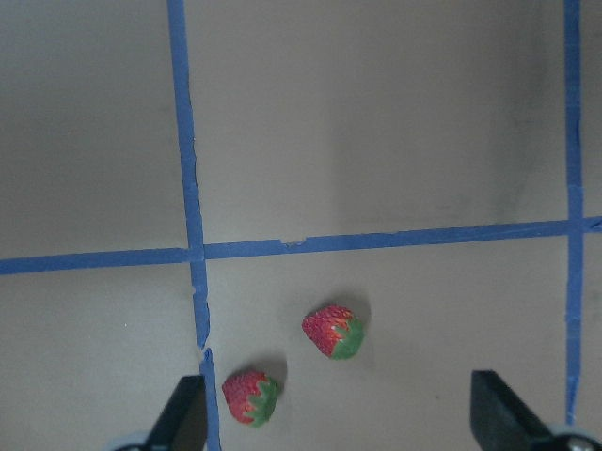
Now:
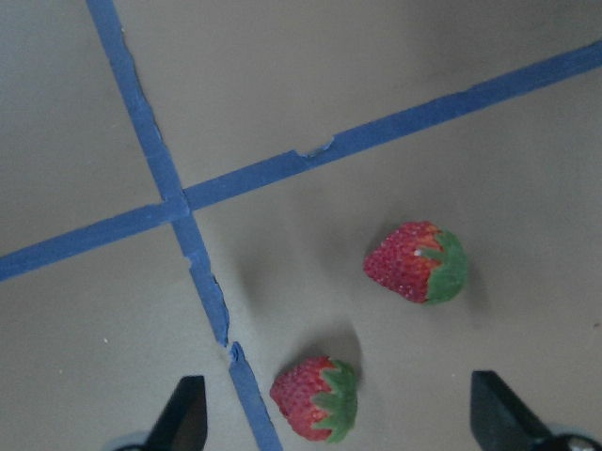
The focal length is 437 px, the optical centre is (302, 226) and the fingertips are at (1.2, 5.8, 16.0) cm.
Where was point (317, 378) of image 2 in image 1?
[254, 385]
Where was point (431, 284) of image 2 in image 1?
[335, 348]
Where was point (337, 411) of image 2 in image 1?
[260, 408]
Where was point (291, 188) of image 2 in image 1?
[271, 262]
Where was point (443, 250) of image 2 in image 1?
[348, 330]
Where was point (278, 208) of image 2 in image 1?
[260, 272]
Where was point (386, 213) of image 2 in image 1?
[325, 293]
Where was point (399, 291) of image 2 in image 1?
[317, 346]
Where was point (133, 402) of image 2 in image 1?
[132, 369]
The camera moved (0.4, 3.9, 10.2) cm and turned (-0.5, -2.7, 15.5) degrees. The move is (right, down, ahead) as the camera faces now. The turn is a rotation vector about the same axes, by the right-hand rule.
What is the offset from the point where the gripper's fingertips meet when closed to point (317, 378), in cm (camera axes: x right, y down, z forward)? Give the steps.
In image 1: (254, 385)
Lens distortion: small
With the camera's turn undone = (254, 385) rotated by (0.5, 2.7, -15.5) degrees = (318, 385)
Disparity in y = 385 - 378 = 7 px, too small to triangulate
Estimated depth ~ 16.8 cm
Right of the camera = (x - centre x) * depth / focal length = (317 - 302) * 16.8 / 437 = 0.6 cm
Down from the camera = (y - centre y) * depth / focal length = (378 - 226) * 16.8 / 437 = 5.8 cm
Offset = (right, down, depth) - fingertips = (0.6, 5.8, 16.8) - (1.2, 5.8, 16.0) = (-0.6, 0.0, 0.8) cm
Between the fingers? maybe
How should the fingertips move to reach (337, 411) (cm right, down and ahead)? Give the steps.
In image 1: (260, 408)
Lens distortion: small
With the camera's turn undone = (260, 408) rotated by (0.5, 2.7, -15.5) degrees = (330, 405)
Disparity in x = 330 - 337 = -7 px, too small to triangulate
Estimated depth ~ 16.4 cm
Right of the camera = (x - centre x) * depth / focal length = (337 - 302) * 16.4 / 437 = 1.3 cm
Down from the camera = (y - centre y) * depth / focal length = (411 - 226) * 16.4 / 437 = 6.9 cm
Offset = (right, down, depth) - fingertips = (1.3, 6.9, 16.4) - (1.2, 5.8, 16.0) = (0.1, 1.1, 0.4) cm
Between the fingers? maybe
